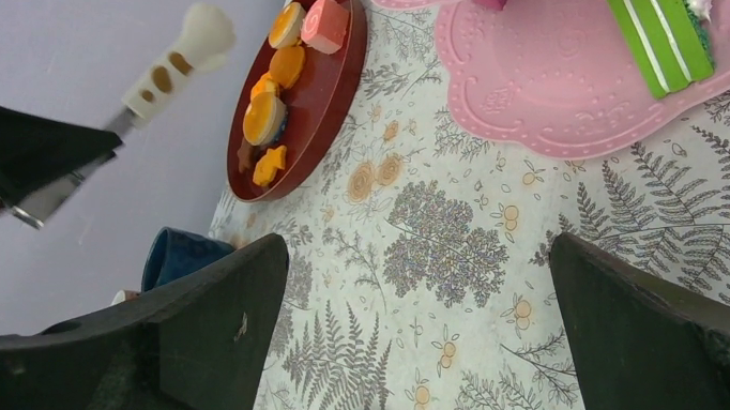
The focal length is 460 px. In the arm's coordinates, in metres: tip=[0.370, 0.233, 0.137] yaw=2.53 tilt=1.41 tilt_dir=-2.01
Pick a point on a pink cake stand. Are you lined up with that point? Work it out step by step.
Pink cake stand: pixel (547, 91)
Going straight down, the gripper lands at: (611, 304)
Gap right in the picture ≈ -0.013 m
Gap up in the picture ≈ 0.137 m
Picture right, in the arm's axes = (cos(yaw), sin(yaw)) = (cos(2.53), sin(2.53)) = (-0.819, 0.574)
Picture up, in the arm's axes = (-sin(yaw), cos(yaw)) = (-0.574, -0.819)
Move = gap right × picture right + gap up × picture up = -0.013 × (-0.819, 0.574) + 0.137 × (-0.574, -0.819) = (-0.068, -0.120) m
Target = tip + move = (0.370, 0.233) + (-0.068, -0.120) = (0.302, 0.113) m
Length of the move = √((-0.068)² + (-0.120)²) = 0.138 m
Lined up (within 0.02 m)? 0.138 ≥ 0.02, so no
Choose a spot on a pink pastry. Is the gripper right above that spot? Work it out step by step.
Pink pastry: pixel (327, 21)
Going straight down, the gripper lands at: (611, 304)
Gap right in the picture ≈ -0.248 m
Gap up in the picture ≈ 0.350 m
Picture right, in the arm's axes = (cos(yaw), sin(yaw)) = (cos(2.53), sin(2.53)) = (-0.819, 0.574)
Picture up, in the arm's axes = (-sin(yaw), cos(yaw)) = (-0.574, -0.819)
Move = gap right × picture right + gap up × picture up = -0.248 × (-0.819, 0.574) + 0.350 × (-0.574, -0.819) = (0.002, -0.429) m
Target = tip + move = (0.370, 0.233) + (0.002, -0.429) = (0.372, -0.196) m
Length of the move = √(0.002² + (-0.429)²) = 0.429 m
Lined up (within 0.02 m)? 0.429 ≥ 0.02, so no
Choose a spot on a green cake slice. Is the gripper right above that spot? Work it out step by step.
Green cake slice: pixel (667, 38)
Going straight down, the gripper lands at: (611, 304)
Gap right in the picture ≈ 0.064 m
Gap up in the picture ≈ 0.112 m
Picture right, in the arm's axes = (cos(yaw), sin(yaw)) = (cos(2.53), sin(2.53)) = (-0.819, 0.574)
Picture up, in the arm's axes = (-sin(yaw), cos(yaw)) = (-0.574, -0.819)
Move = gap right × picture right + gap up × picture up = 0.064 × (-0.819, 0.574) + 0.112 × (-0.574, -0.819) = (-0.117, -0.055) m
Target = tip + move = (0.370, 0.233) + (-0.117, -0.055) = (0.253, 0.178) m
Length of the move = √((-0.117)² + (-0.055)²) = 0.129 m
Lined up (within 0.02 m)? 0.129 ≥ 0.02, so no
